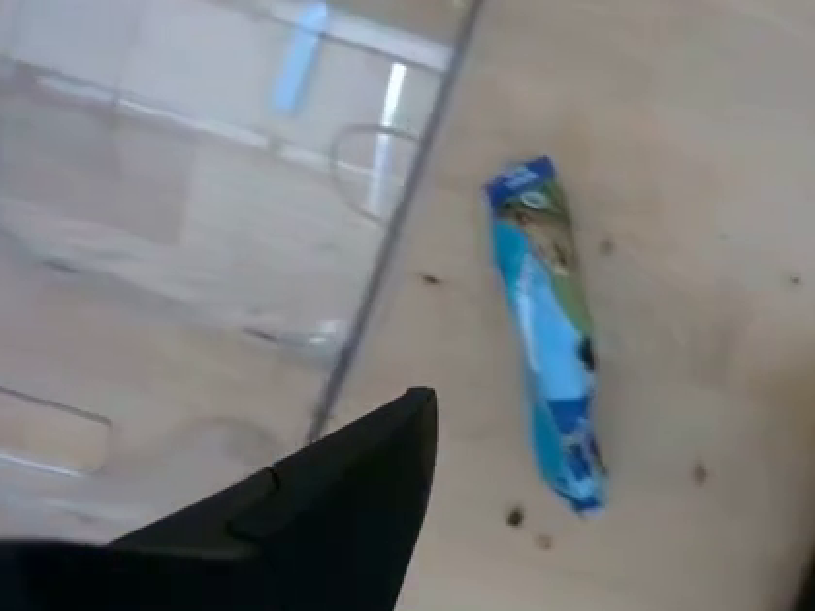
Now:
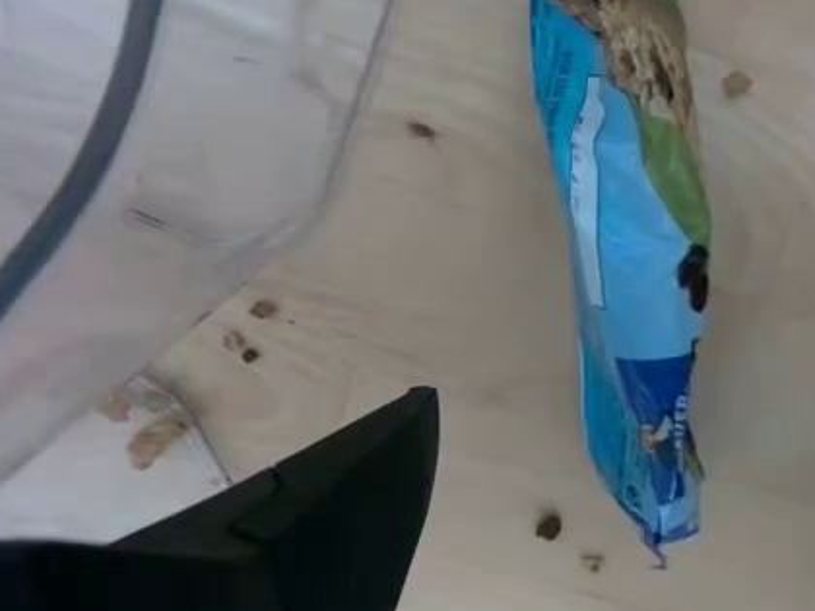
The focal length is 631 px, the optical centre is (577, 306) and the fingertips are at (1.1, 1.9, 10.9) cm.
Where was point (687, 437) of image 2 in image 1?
[592, 445]
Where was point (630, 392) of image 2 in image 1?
[556, 420]
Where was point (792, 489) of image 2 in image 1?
[666, 481]
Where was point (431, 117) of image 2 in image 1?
[438, 273]
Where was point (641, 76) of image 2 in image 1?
[549, 255]
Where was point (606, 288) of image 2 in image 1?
[538, 362]
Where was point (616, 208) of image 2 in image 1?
[540, 319]
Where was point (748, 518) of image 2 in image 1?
[639, 498]
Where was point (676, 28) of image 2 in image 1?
[566, 226]
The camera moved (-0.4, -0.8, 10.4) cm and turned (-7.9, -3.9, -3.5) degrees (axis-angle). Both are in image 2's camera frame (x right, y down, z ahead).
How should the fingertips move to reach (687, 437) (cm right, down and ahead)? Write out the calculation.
Match in image 1: (592, 445)
Lens distortion: small
Without the rotation = (592, 445) rotated by (7.9, 3.9, 3.5) degrees = (629, 358)
Shift in y = 358 - 437 = -79 px
Pixels from centre = 358 - 306 = 52 px
Depth = (focal length × move down - pixels from centre × move ahead) / shift = (631 × (-0.8) - 52 × 10.4) / (-79) = (-504.8 - 540.8) / (-79) = -1045.6 / (-79) = 13.2 cm
Right of the camera = (x - centre x) × depth / focal length = (687 - 577) × 13.2 / 631 = 2.3 cm
Down from the camera = (y - centre y) × depth / focal length = (437 - 306) × 13.2 / 631 = 2.7 cm
Offset = (right, down, depth) - fingertips = (2.3, 2.7, 13.2) - (1.1, 1.9, 10.9) = (1.2, 0.8, 2.3) cm
Between the fingers? no
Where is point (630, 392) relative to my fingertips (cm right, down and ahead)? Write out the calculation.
Match in image 1: (556, 420)
Lens distortion: small
Without the rotation = (556, 420) rotated by (7.9, 3.9, 3.5) degrees = (595, 332)
Shift in y = 332 - 392 = -60 px
Pixels from centre = 332 - 306 = 26 px
Depth = (focal length × move down - pixels from centre × move ahead) / shift = (631 × (-0.8) - 26 × 10.4) / (-60) = (-504.8 - 270.4) / (-60) = -775.2 / (-60) = 12.9 cm
Right of the camera = (x - centre x) × depth / focal length = (630 - 577) × 12.9 / 631 = 1.1 cm
Down from the camera = (y - centre y) × depth / focal length = (392 - 306) × 12.9 / 631 = 1.8 cm
Offset = (right, down, depth) - fingertips = (1.1, 1.8, 12.9) - (1.1, 1.9, 10.9) = (0.0, -0.1, 2.0) cm
Between the fingers? no
